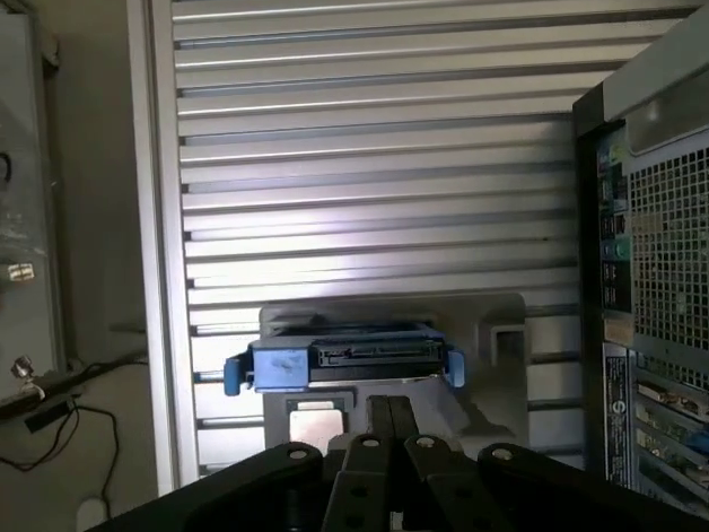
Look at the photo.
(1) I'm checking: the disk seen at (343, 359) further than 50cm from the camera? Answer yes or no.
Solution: No
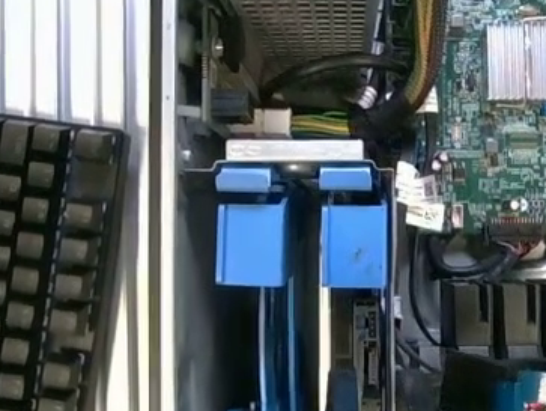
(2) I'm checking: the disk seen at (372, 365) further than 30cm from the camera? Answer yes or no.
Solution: No
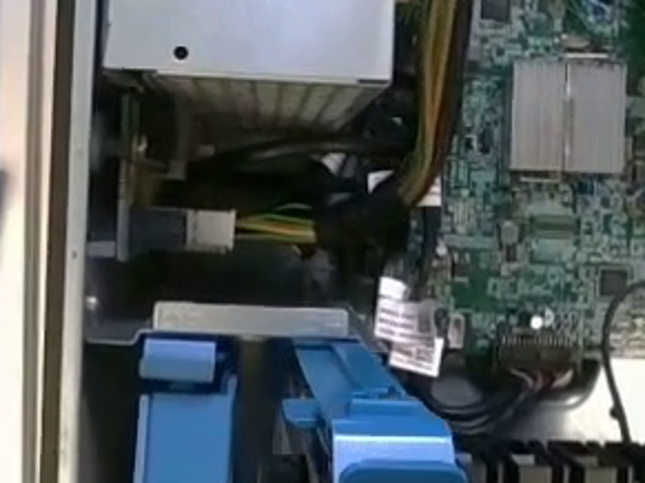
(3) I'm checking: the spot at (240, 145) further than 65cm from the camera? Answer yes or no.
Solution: No
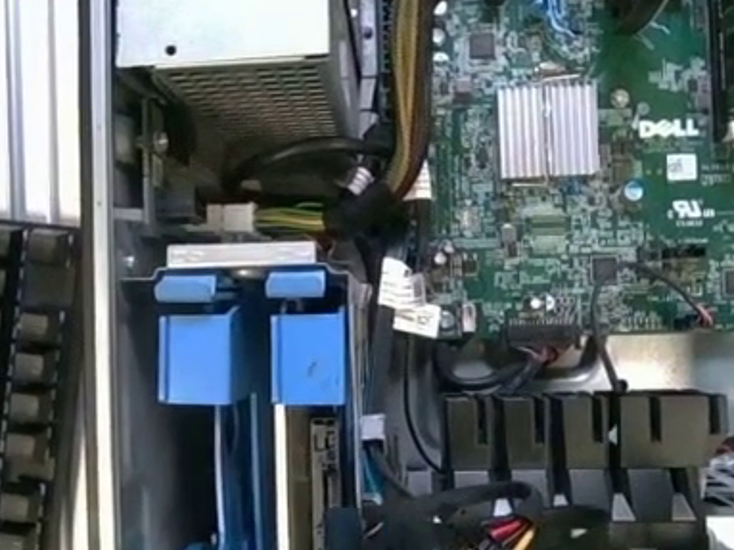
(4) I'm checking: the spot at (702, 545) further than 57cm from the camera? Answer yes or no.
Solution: No
